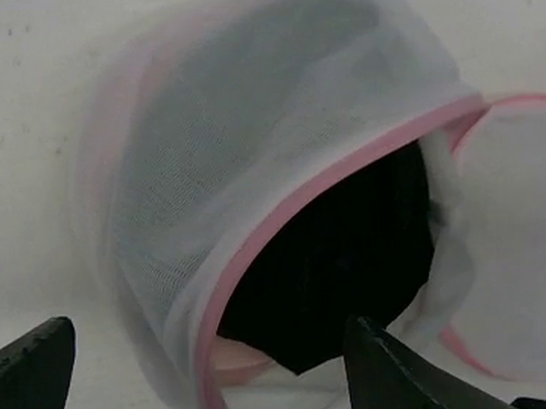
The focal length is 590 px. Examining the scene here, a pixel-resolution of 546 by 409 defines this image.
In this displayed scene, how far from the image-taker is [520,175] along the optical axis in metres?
0.334

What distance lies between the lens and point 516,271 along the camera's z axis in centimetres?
33.3

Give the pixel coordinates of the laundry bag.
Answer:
(256,117)

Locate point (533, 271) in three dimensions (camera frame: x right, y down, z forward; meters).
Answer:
(0.146, 0.038, 0.336)

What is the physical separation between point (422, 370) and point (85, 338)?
0.211 m

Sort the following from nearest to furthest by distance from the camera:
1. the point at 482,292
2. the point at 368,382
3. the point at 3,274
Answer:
1. the point at 368,382
2. the point at 3,274
3. the point at 482,292

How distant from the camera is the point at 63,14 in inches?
10.92

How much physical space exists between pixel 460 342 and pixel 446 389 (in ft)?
0.797

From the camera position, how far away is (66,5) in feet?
0.911

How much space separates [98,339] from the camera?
0.281m

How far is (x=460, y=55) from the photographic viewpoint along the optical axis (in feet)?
1.067

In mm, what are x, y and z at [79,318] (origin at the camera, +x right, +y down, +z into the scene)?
(-93, 55, 279)

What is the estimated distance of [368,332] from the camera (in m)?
0.132

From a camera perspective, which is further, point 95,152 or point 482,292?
point 482,292

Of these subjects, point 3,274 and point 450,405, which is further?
point 3,274

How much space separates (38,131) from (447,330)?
9.19 inches

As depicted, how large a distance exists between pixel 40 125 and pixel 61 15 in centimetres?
5.2

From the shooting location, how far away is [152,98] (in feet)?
0.901
